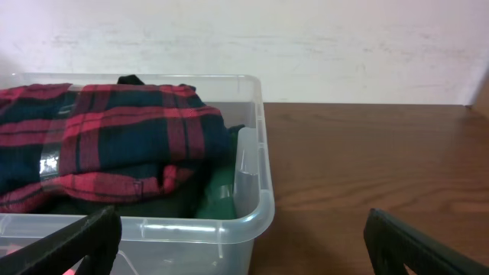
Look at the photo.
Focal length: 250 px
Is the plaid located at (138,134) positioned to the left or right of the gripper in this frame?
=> Left.
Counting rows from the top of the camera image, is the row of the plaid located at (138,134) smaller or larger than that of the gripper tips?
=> Smaller.
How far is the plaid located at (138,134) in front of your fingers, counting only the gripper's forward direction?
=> About 4.2 in.
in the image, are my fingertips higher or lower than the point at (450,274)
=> Higher.
